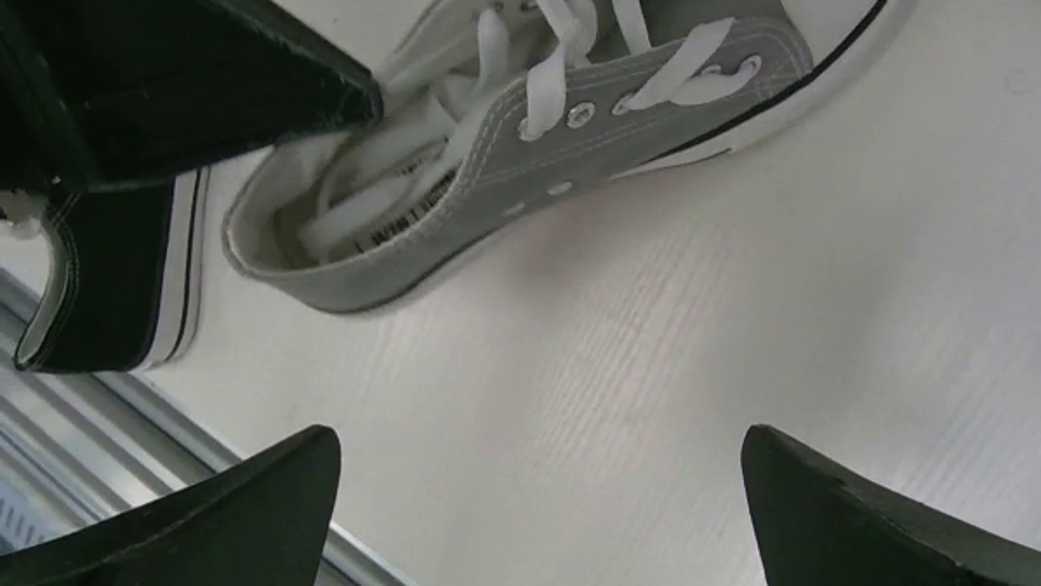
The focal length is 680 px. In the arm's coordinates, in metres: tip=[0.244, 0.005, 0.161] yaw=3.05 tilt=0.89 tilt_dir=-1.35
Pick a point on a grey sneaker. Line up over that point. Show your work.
Grey sneaker: pixel (663, 51)
Where the gripper would land: (668, 386)
Offset right in the image ≈ 0.013 m
Offset up in the image ≈ 0.108 m
Image right, in the arm's axes = (cos(yaw), sin(yaw)) = (cos(3.05), sin(3.05)) = (-0.996, 0.091)
Image up, in the arm's axes = (-sin(yaw), cos(yaw)) = (-0.091, -0.996)
Move = offset right × image right + offset up × image up = 0.013 × (-0.996, 0.091) + 0.108 × (-0.091, -0.996) = (-0.023, -0.106) m
Target = tip + move = (0.244, 0.005) + (-0.023, -0.106) = (0.221, -0.101) m
Distance to move = √((-0.023)² + (-0.106)²) = 0.108 m
Lined up before the move (within 0.02 m)? 0.108 ≥ 0.02, so no
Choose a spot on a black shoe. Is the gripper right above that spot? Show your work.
Black shoe: pixel (122, 298)
Where the gripper would land: (668, 386)
Offset right in the image ≈ -0.283 m
Offset up in the image ≈ 0.038 m
Image right, in the arm's axes = (cos(yaw), sin(yaw)) = (cos(3.05), sin(3.05)) = (-0.996, 0.091)
Image up, in the arm's axes = (-sin(yaw), cos(yaw)) = (-0.091, -0.996)
Move = offset right × image right + offset up × image up = -0.283 × (-0.996, 0.091) + 0.038 × (-0.091, -0.996) = (0.278, -0.064) m
Target = tip + move = (0.244, 0.005) + (0.278, -0.064) = (0.522, -0.059) m
Distance to move = √(0.278² + (-0.064)²) = 0.285 m
Lined up (within 0.02 m)? 0.285 ≥ 0.02, so no
